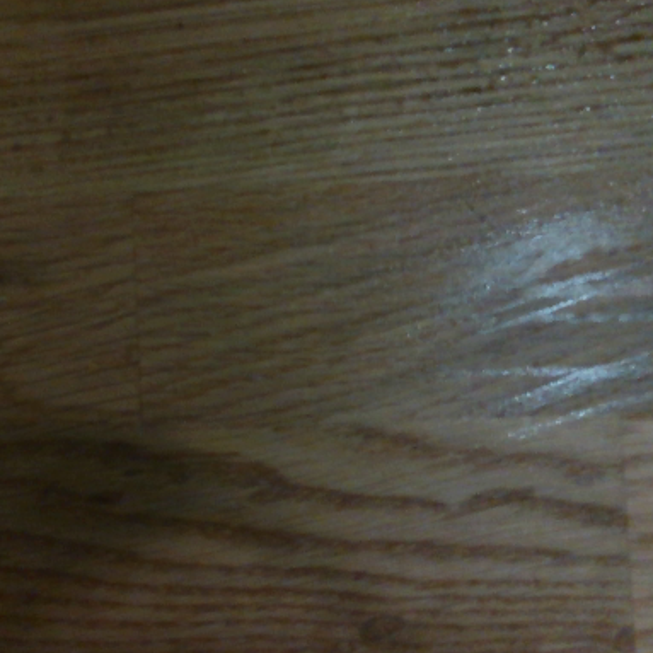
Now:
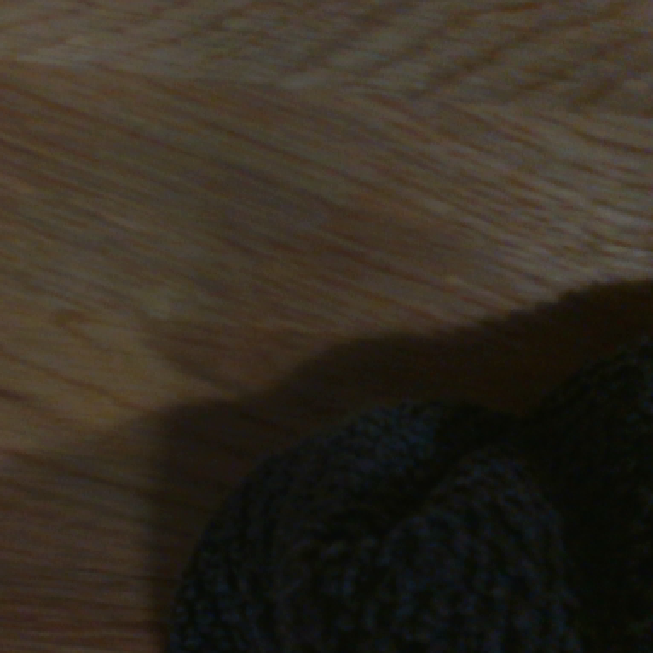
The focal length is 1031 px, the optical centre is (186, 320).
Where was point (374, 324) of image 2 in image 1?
out of view
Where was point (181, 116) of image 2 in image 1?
out of view
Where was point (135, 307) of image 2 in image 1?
out of view
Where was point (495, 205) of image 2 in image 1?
out of view
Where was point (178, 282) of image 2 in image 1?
out of view
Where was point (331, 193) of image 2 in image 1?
out of view
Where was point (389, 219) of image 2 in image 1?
out of view
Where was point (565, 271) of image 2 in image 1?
out of view
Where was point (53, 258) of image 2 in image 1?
out of view
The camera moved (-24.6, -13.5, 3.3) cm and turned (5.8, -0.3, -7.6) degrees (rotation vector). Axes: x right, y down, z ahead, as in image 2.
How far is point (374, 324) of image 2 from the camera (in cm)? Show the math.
Same point in image 1: out of view, so can't triangulate
Depth ≈ 22.7 cm
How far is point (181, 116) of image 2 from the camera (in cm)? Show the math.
Same point in image 1: out of view, so can't triangulate
Depth ≈ 23.4 cm
